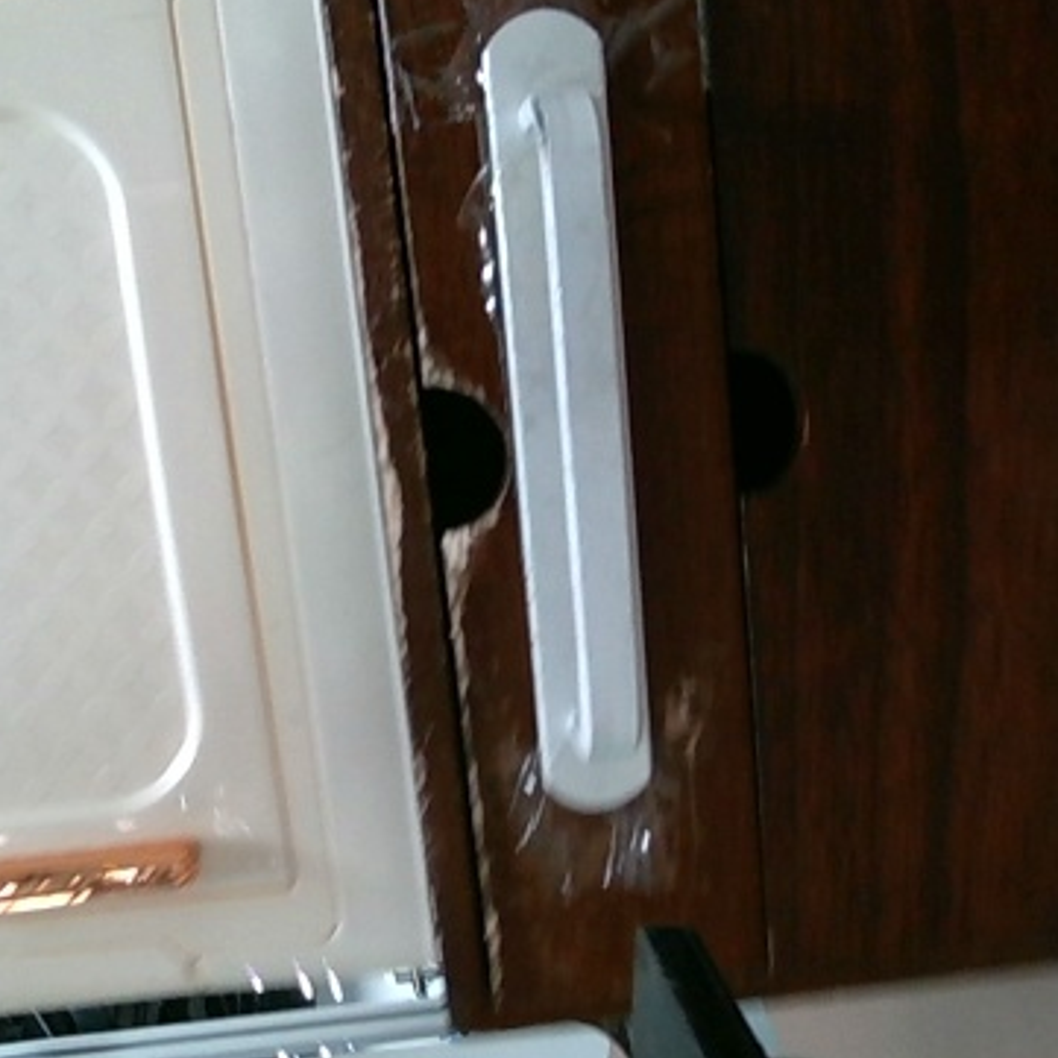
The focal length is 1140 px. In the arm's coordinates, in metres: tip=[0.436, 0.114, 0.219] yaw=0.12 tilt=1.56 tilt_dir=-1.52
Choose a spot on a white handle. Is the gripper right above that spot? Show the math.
White handle: at (546, 71)
Where the gripper would land: right of the image
Offset right in the image ≈ -0.144 m
Offset up in the image ≈ -0.140 m
Image right, in the arm's axes = (cos(yaw), sin(yaw)) = (cos(0.12), sin(0.12)) = (0.993, 0.120)
Image up, in the arm's axes = (-sin(yaw), cos(yaw)) = (-0.120, 0.993)
Move = offset right * image right + offset up * image up = -0.144 * (0.993, 0.120) + (-0.140) * (-0.120, 0.993) = (-0.126, -0.156) m
Goal = tip + move = (0.436, 0.114) + (-0.126, -0.156) = (0.310, -0.042) m
Length of the move = sqrt((-0.126)^2 + (-0.156)^2) = 0.201 m
Lined up (within 0.02 m)? 0.201 >= 0.02, so no
